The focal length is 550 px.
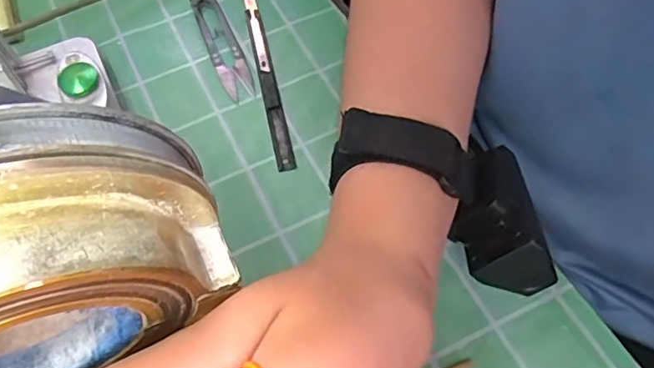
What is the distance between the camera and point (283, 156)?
0.346 meters

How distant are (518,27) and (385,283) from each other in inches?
7.02

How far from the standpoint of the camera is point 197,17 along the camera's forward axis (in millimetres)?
392

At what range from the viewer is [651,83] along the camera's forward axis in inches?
10.50

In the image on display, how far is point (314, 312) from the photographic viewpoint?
156 mm

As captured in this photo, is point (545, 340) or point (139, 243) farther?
point (545, 340)

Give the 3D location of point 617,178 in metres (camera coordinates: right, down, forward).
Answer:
(0.150, -0.004, 0.315)

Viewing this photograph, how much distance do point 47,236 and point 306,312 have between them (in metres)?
0.072

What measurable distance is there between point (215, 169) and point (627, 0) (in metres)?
0.227

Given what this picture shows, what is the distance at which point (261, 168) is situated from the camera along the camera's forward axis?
13.45 inches

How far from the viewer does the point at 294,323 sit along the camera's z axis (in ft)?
0.503

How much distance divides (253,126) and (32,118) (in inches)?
9.27

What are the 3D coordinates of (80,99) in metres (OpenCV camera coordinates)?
(-0.144, -0.049, 0.304)

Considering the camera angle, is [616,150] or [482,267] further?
[616,150]

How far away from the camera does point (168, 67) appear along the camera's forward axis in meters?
0.375

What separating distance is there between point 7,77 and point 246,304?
0.781 ft

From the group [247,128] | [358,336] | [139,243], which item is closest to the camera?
[139,243]

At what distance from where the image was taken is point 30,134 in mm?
119

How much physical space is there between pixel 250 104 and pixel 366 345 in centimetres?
23.9

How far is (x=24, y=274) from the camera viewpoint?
11.0 cm

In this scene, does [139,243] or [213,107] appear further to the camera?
[213,107]

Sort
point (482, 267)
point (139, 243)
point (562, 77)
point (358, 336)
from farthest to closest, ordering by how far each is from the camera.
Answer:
point (562, 77), point (482, 267), point (358, 336), point (139, 243)

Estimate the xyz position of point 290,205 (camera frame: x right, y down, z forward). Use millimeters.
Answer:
(-23, 13, 330)
